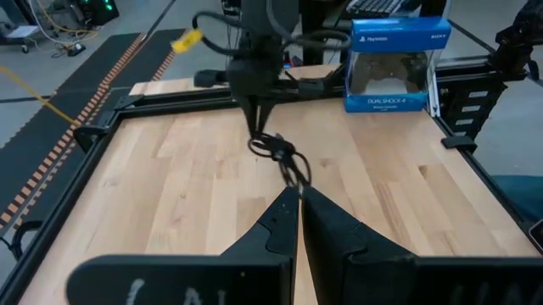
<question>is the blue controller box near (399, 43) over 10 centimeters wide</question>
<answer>Yes.</answer>
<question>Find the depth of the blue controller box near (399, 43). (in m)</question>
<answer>0.513 meters or so.</answer>
